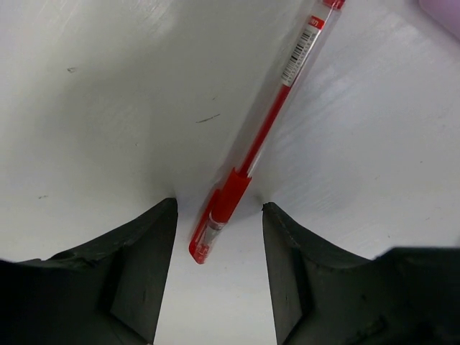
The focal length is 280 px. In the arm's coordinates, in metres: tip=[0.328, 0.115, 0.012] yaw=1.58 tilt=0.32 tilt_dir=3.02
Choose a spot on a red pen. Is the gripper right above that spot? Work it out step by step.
Red pen: pixel (266, 129)
Going straight down, the gripper lands at: (218, 206)
Error right in the image ≈ 0.022 m
Error up in the image ≈ 0.043 m
Image right, in the arm's axes = (cos(yaw), sin(yaw)) = (cos(1.58), sin(1.58)) = (-0.009, 1.000)
Image up, in the arm's axes = (-sin(yaw), cos(yaw)) = (-1.000, -0.009)
Move = error right * image right + error up * image up = 0.022 * (-0.009, 1.000) + 0.043 * (-1.000, -0.009) = (-0.043, 0.022) m
New position = tip + move = (0.328, 0.115) + (-0.043, 0.022) = (0.285, 0.137) m
Length of the move = sqrt((-0.043)^2 + 0.022^2) = 0.048 m
Lined up (within 0.02 m)? 0.048 >= 0.02, so no
